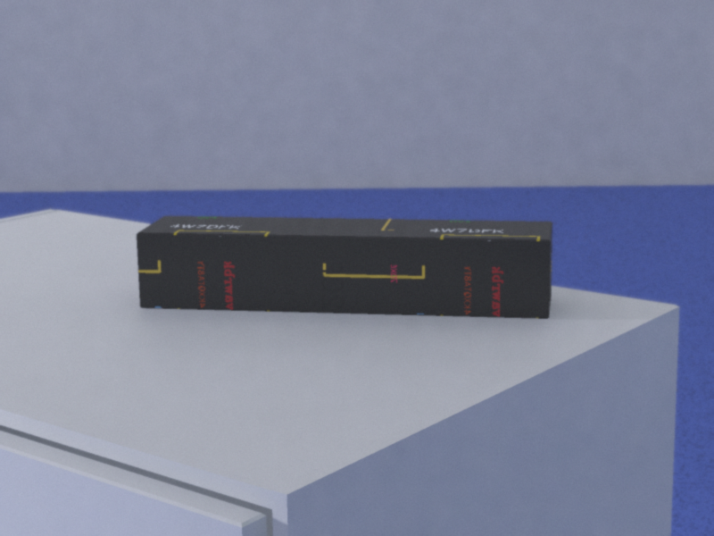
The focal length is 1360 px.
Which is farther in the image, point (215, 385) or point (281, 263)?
point (281, 263)

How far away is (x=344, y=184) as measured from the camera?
4.416 m

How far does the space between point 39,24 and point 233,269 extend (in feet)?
12.656

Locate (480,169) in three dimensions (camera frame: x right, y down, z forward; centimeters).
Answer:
(39.9, -31.8, 439.0)

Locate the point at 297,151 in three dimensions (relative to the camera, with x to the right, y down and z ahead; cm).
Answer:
(-19.2, -37.6, 439.7)

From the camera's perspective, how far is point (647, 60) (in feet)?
14.086

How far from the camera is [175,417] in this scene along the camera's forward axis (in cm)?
52.5

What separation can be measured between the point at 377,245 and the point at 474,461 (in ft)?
0.510

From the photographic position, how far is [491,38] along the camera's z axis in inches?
169.10

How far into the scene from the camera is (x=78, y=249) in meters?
0.830

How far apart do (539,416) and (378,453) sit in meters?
0.113

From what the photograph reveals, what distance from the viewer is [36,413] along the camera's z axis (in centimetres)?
53.3

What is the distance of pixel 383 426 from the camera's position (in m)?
0.511

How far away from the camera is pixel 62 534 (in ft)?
1.667

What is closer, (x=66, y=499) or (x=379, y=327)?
(x=66, y=499)

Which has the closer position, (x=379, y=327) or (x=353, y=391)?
(x=353, y=391)

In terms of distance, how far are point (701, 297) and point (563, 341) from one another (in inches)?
96.15
